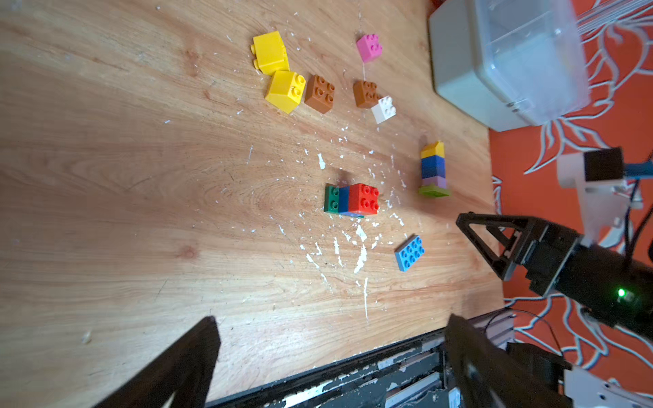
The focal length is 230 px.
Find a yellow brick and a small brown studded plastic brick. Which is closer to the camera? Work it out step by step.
Yellow brick: at (284, 92), depth ~ 24.9 cm
Small brown studded plastic brick: at (320, 89), depth ~ 28.3 cm
Depths: 24.9 < 28.3
Closer: yellow brick
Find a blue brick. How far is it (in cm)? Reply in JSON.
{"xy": [409, 252], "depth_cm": 37.1}
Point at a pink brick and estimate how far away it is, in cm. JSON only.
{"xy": [370, 50], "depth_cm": 36.3}
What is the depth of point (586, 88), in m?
0.548
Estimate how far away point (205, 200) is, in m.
0.213
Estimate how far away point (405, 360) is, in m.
0.358
